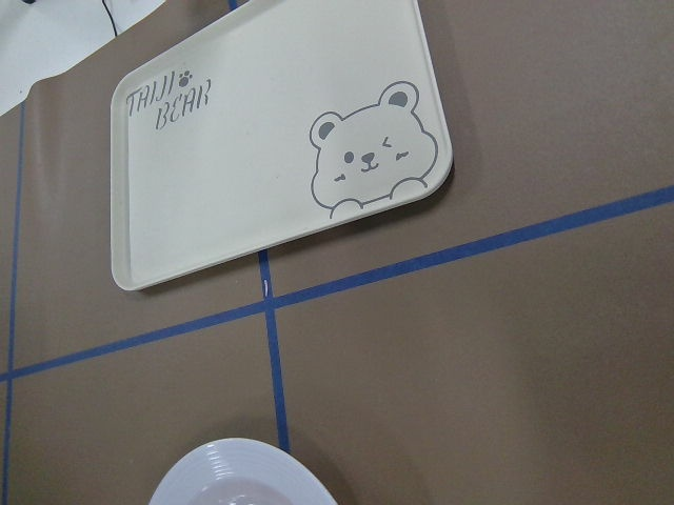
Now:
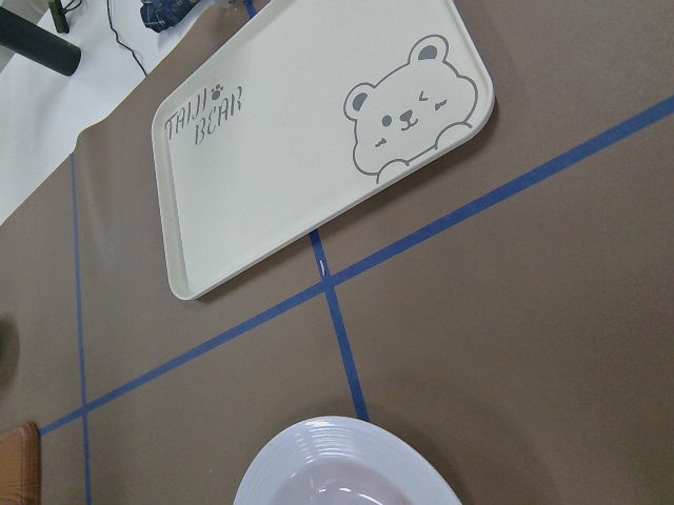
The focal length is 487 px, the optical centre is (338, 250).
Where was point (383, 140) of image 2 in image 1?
[343, 176]
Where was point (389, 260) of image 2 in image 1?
[330, 295]
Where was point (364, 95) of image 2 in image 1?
[332, 125]
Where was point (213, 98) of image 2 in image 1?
[180, 84]
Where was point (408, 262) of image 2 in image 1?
[347, 302]
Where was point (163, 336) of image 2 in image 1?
[99, 319]
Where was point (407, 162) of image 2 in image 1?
[361, 204]
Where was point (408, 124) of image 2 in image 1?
[368, 166]
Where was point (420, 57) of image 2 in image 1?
[391, 101]
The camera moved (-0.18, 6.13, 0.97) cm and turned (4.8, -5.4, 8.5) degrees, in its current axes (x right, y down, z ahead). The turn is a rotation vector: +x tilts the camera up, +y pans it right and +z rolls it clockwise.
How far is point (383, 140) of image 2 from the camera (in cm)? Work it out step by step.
Match in image 1: (343, 176)
Lens distortion: small
Corrected for the turn = (343, 176) rotated by (-4.8, 5.4, -8.5) degrees = (381, 214)
Shift in y = 214 - 140 = 74 px
Pixels from centre = 214 - 250 = -36 px
Depth = (focal length × move down - pixels from centre × move ahead) / shift = (487 × 6.13 - (-36) × 0.97) / 74 = (2985.31 - (-34.92)) / 74 = 3020.23 / 74 = 40.8 cm
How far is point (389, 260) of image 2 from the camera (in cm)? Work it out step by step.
Match in image 1: (330, 295)
Lens distortion: small
Corrected for the turn = (330, 295) rotated by (-4.8, 5.4, -8.5) degrees = (386, 334)
Shift in y = 334 - 260 = 74 px
Pixels from centre = 334 - 250 = 84 px
Depth = (focal length × move down - pixels from centre × move ahead) / shift = (487 × 6.13 - 84 × 0.97) / 74 = (2985.31 - 81.48) / 74 = 2903.83 / 74 = 39.2 cm
